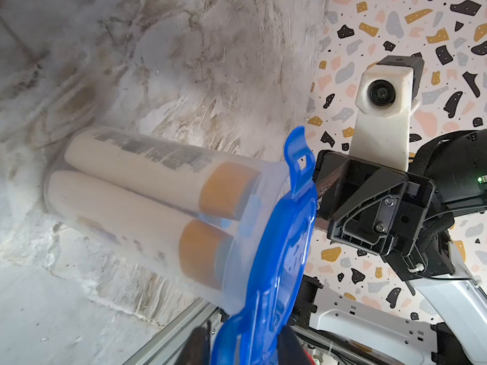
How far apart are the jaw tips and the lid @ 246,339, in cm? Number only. 0.2
